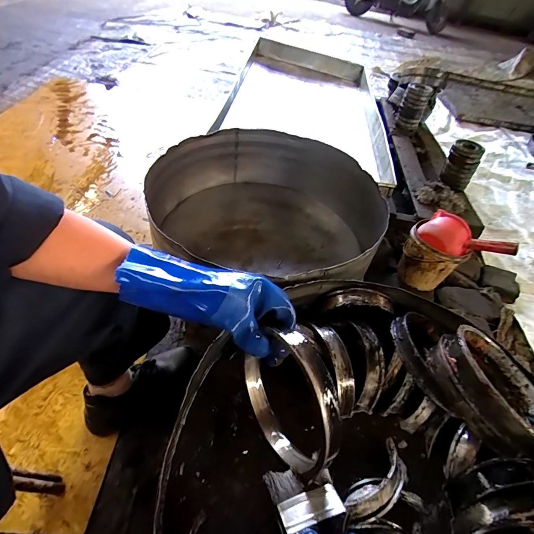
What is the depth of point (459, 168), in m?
1.279
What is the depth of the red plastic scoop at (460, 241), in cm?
93.2
